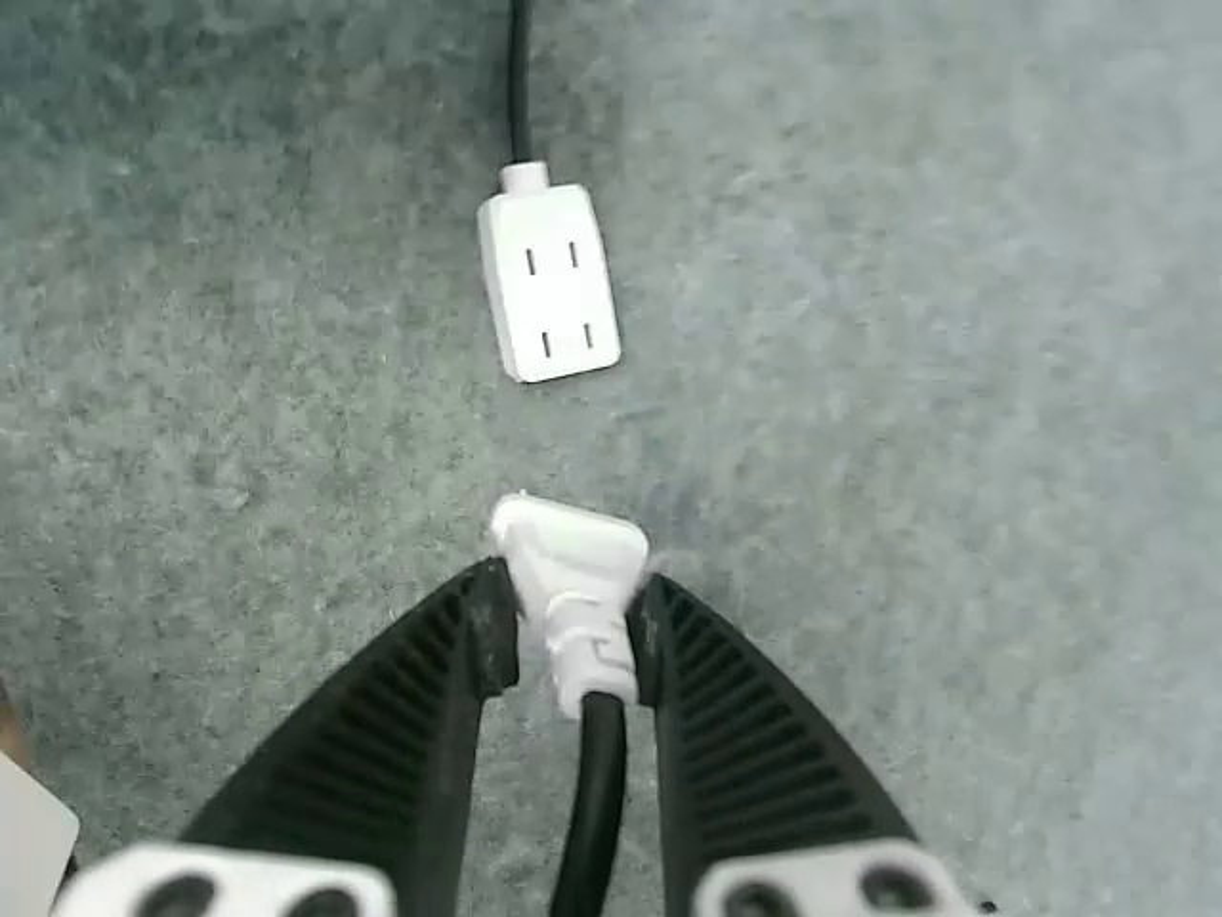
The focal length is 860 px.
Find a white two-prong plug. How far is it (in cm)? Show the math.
Pixel: (571, 558)
Opposite edges: (525, 615), (646, 569)
Size in the image = √((646 - 525)² + (615 - 569)²) = 129 px
True size ≈ 2.0 cm
Depth = focal length × true size / size in the image = 860 × 2.0 / 129 = 13.3 cm
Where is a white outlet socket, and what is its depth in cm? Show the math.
Pixel: (550, 285)
Opposite edges: (523, 162), (566, 376)
Size in the image = √((566 - 523)² + (376 - 162)²) = 218 px
True size ≈ 6.2 cm
Depth = focal length × true size / size in the image = 860 × 6.2 / 218 = 24.5 cm
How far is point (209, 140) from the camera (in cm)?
21.8
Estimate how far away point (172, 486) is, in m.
0.229
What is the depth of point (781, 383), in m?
0.290
